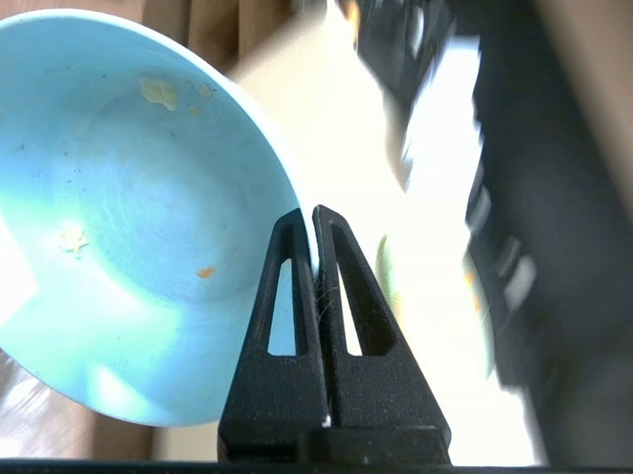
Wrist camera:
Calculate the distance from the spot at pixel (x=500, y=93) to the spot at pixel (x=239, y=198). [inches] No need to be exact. Measured in 3D, the distance from the spot at pixel (x=500, y=93) to the spot at pixel (x=239, y=198) is 31 inches.
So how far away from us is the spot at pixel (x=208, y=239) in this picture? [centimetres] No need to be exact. From the lens, the spot at pixel (x=208, y=239) is about 16 centimetres away.
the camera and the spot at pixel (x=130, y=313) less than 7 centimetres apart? No.
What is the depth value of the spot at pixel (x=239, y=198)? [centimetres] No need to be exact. The z-distance from the camera to the spot at pixel (x=239, y=198) is 15 centimetres.
